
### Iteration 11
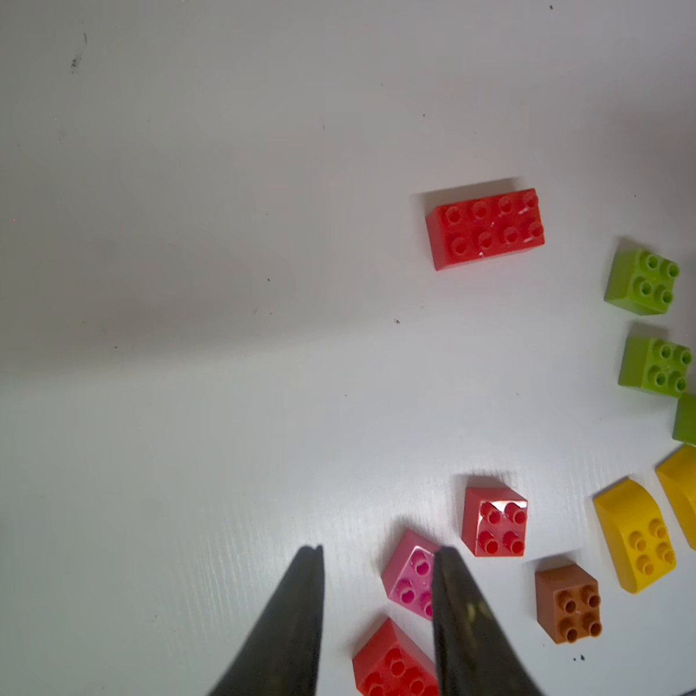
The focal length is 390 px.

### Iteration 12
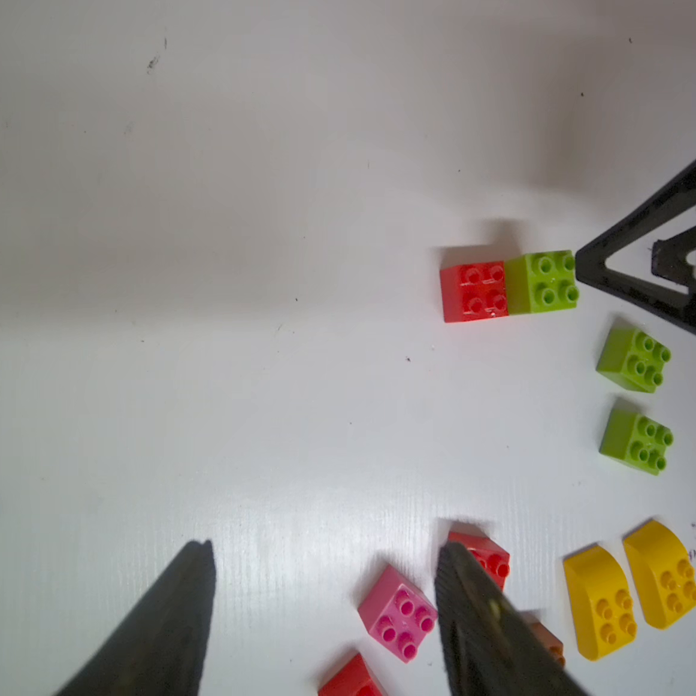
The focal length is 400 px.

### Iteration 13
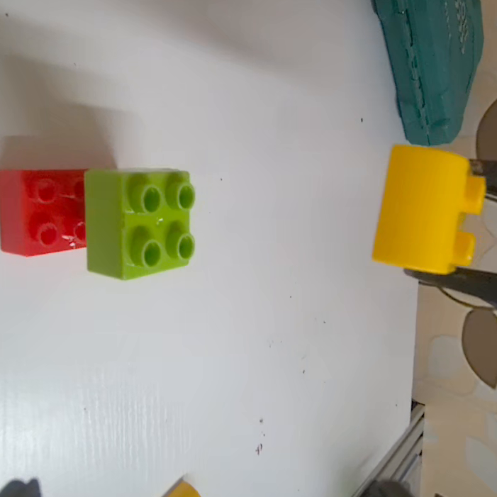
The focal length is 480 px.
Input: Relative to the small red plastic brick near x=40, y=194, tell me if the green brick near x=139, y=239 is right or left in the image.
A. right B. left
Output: A. right
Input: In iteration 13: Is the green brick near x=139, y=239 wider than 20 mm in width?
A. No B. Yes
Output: B. Yes
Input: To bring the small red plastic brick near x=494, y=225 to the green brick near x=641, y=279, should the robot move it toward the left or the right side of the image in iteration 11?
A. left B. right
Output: B. right
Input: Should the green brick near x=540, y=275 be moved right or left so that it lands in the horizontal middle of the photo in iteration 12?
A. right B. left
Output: B. left
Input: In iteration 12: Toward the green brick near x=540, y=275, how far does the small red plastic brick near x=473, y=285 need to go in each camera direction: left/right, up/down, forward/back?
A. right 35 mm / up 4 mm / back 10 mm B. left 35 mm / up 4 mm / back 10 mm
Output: A. right 35 mm / up 4 mm / back 10 mm
